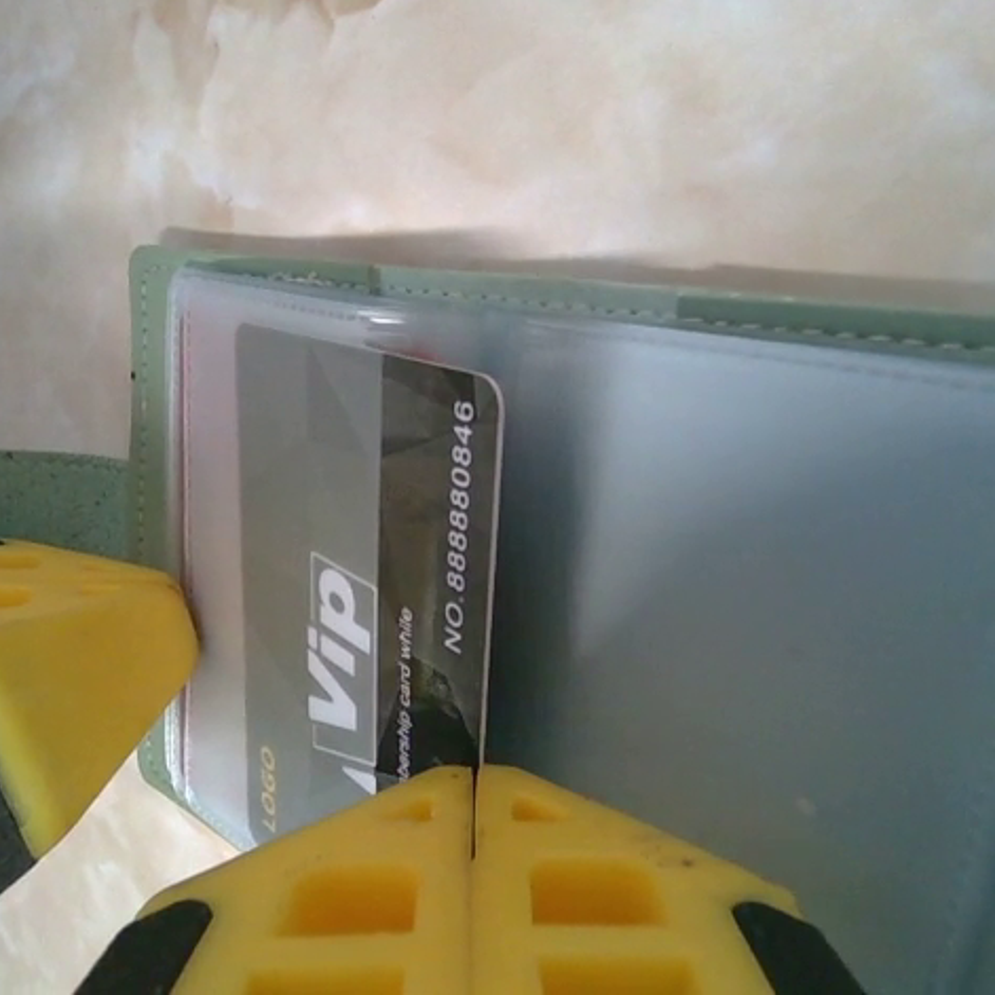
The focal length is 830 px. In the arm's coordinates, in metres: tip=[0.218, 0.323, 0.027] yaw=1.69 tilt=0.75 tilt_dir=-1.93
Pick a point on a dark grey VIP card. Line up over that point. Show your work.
Dark grey VIP card: at (370, 446)
Going straight down, the gripper lands at: (526, 779)
Gap right in the picture ≈ -0.020 m
Gap up in the picture ≈ 0.040 m
Picture right, in the arm's axes = (cos(yaw), sin(yaw)) = (cos(1.69), sin(1.69)) = (-0.119, 0.993)
Picture up, in the arm's axes = (-sin(yaw), cos(yaw)) = (-0.993, -0.119)
Move = gap right * picture right + gap up * picture up = -0.020 * (-0.119, 0.993) + 0.040 * (-0.993, -0.119) = (-0.037, -0.025) m
Goal = tip + move = (0.218, 0.323) + (-0.037, -0.025) = (0.181, 0.298) m
Length of the move = sqrt((-0.037)^2 + (-0.025)^2) = 0.045 m
Lined up to begin with (within 0.02 m)? 0.045 >= 0.02, so no
